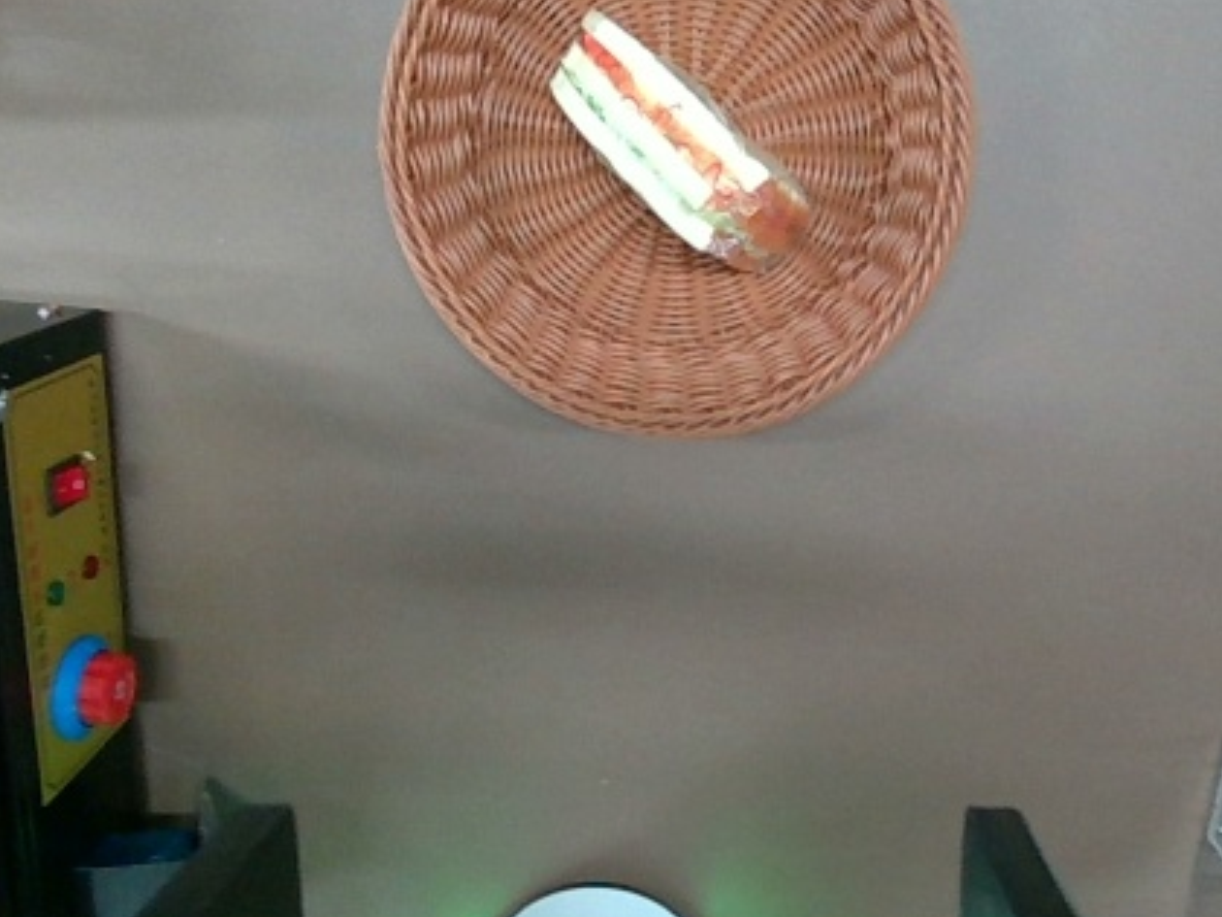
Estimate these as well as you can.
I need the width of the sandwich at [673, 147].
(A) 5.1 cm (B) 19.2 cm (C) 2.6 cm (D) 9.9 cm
(A)
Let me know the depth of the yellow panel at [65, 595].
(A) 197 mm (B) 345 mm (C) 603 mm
(C)
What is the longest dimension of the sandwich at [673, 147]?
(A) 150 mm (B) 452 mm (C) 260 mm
(A)
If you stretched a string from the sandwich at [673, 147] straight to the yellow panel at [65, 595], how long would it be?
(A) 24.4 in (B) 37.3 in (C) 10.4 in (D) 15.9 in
(D)
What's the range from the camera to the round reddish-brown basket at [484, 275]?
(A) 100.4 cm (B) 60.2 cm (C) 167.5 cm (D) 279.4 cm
(B)
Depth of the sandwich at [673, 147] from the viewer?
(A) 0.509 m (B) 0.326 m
(A)
